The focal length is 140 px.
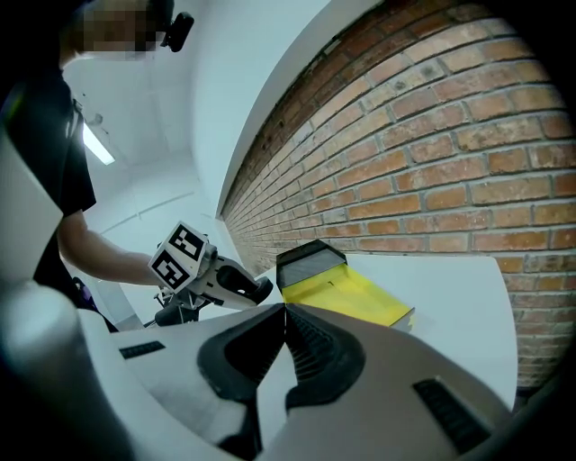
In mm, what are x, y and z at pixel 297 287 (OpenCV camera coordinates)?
(26, 147, 355)

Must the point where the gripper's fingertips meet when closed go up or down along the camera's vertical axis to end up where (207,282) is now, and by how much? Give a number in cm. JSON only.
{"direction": "down", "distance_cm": 2.6}

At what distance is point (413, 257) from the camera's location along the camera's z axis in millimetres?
309

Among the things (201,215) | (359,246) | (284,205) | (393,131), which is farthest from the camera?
(201,215)

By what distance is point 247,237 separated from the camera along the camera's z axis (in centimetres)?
161.9

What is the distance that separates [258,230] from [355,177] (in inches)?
37.79

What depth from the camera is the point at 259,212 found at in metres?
1.04

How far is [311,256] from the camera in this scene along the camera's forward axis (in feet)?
1.56

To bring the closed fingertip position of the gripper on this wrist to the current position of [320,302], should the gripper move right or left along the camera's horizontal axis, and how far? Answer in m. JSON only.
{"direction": "right", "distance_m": 0.090}

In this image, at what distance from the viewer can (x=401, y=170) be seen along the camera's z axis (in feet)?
0.88

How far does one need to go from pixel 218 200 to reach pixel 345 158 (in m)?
1.56

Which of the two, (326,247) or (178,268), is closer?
(178,268)

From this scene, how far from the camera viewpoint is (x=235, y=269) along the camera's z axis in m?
0.26

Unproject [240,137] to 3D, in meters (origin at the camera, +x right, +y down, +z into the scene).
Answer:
(-0.231, -0.473, 0.570)

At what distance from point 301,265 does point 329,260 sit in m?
0.10

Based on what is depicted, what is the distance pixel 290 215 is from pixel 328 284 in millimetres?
455

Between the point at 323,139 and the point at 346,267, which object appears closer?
the point at 346,267

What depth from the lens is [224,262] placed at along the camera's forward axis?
25.5 cm

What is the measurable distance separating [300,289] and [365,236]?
0.927 ft

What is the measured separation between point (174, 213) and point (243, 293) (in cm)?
285.5

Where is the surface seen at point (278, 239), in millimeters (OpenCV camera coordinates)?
(-66, 40, 959)

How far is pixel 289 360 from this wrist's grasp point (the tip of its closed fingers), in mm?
198

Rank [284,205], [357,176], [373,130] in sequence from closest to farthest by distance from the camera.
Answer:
[373,130]
[357,176]
[284,205]

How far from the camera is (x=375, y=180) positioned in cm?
33.6

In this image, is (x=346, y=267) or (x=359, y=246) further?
(x=359, y=246)

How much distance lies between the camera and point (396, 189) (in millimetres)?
299

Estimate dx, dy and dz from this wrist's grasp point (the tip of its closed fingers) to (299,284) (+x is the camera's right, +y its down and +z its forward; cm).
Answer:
(3.8, 8.3, 24.5)
